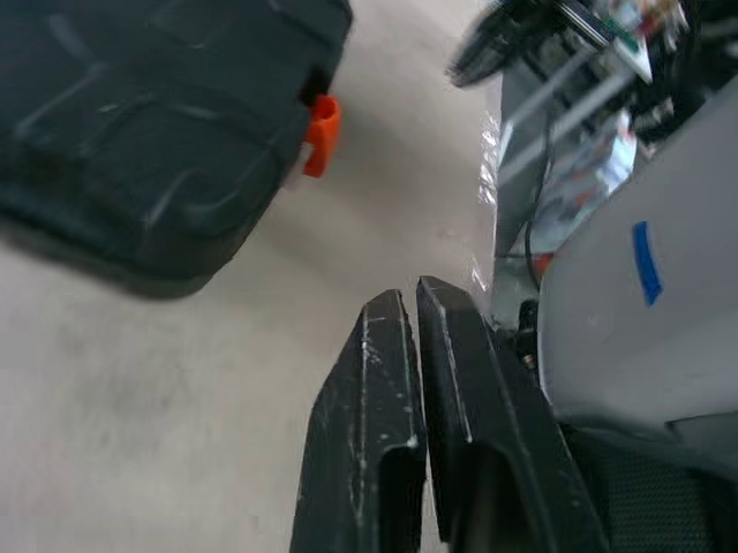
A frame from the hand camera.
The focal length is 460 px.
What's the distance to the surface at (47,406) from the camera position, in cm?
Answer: 16 cm
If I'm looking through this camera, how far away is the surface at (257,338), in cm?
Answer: 21 cm
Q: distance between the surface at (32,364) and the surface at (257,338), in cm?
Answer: 9 cm
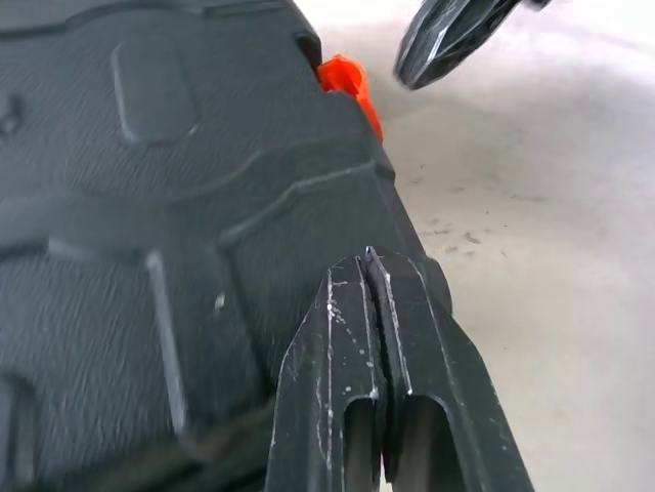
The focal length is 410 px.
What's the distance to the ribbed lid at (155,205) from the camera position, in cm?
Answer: 10 cm
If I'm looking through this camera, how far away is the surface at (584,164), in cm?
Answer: 21 cm
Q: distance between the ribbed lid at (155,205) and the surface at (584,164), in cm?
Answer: 22 cm
